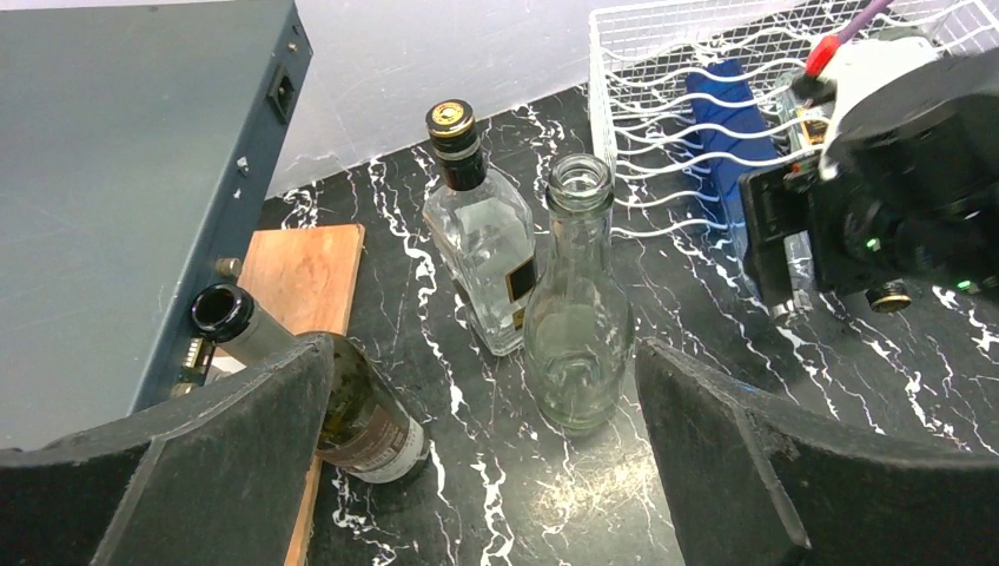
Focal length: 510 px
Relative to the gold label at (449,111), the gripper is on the right.
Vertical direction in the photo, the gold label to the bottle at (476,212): down.
